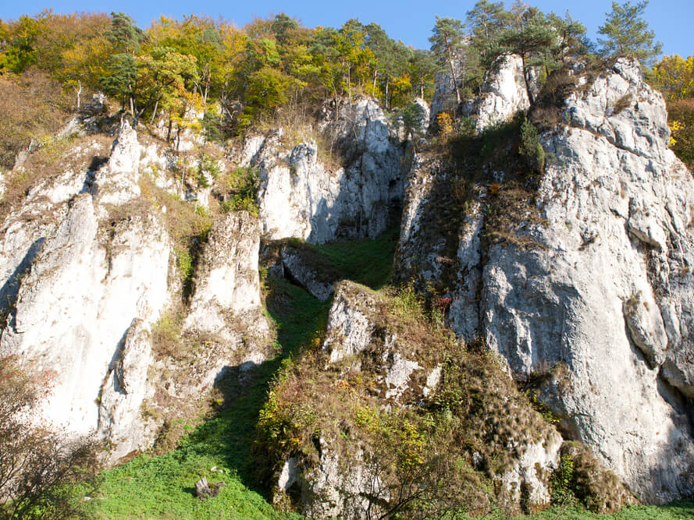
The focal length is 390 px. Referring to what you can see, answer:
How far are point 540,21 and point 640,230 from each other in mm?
13685

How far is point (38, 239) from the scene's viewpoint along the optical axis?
1648 centimetres

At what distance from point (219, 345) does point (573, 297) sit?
44.5 feet

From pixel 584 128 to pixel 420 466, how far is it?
47.5 feet

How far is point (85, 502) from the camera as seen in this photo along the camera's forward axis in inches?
357

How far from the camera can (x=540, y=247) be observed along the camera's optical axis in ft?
46.9

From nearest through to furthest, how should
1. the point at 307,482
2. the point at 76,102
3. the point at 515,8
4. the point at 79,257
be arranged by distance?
the point at 307,482 → the point at 79,257 → the point at 76,102 → the point at 515,8

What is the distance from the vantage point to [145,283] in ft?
51.4

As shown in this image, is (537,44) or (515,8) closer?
(537,44)

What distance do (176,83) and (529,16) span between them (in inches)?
915

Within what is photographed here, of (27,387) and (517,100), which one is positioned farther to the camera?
(517,100)

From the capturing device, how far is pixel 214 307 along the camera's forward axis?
17.1 m

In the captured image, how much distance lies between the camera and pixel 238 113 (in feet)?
102

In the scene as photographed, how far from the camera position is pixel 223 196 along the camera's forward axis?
78.7ft

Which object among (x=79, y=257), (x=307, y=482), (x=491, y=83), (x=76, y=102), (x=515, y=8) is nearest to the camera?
(x=307, y=482)

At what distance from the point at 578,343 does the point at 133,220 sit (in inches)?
676

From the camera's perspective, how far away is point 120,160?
18.1 metres

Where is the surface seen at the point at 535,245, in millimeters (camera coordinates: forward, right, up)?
(14394, 6787, 532)

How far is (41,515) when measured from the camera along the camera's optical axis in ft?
23.9

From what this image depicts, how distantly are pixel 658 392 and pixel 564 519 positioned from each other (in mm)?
5947

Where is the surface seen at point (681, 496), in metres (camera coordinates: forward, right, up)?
(12.12, 10.06, -7.12)

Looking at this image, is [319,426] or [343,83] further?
[343,83]

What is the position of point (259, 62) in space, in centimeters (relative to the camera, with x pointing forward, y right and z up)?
(3145, -710, 1597)
